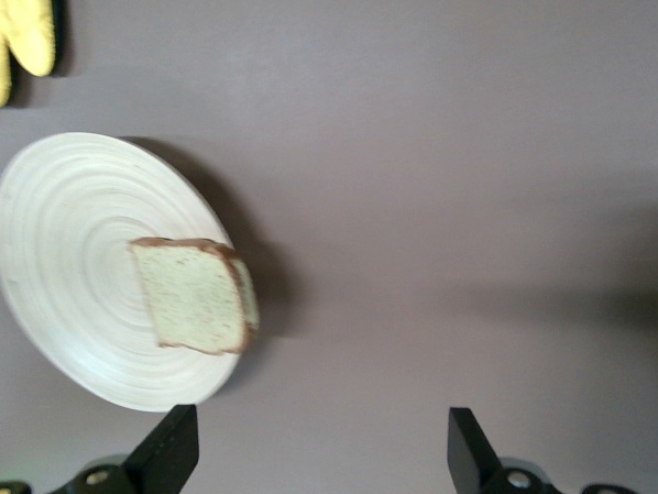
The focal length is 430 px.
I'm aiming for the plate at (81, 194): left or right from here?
left
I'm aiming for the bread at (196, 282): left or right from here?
left
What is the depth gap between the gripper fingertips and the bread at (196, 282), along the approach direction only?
about 0.231 m
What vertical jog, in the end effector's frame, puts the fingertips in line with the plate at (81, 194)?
up: 0.097 m
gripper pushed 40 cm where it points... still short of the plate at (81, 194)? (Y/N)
N
